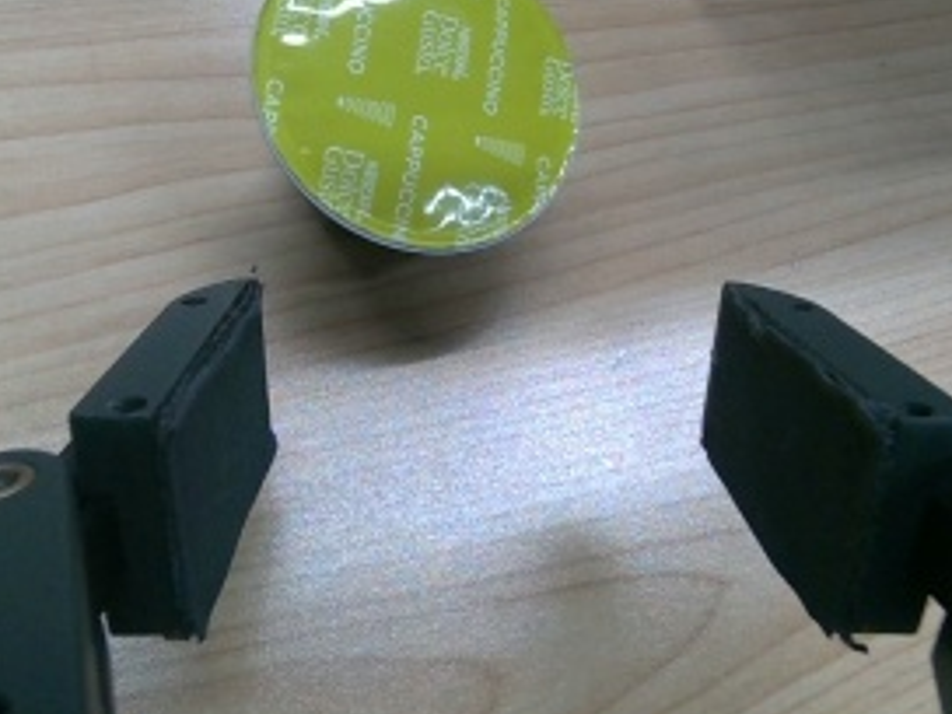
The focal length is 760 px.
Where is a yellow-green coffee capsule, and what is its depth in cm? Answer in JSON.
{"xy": [425, 92], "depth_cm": 11.7}
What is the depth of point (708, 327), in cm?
14.7
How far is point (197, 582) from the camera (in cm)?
7.7
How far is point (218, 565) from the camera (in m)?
0.083
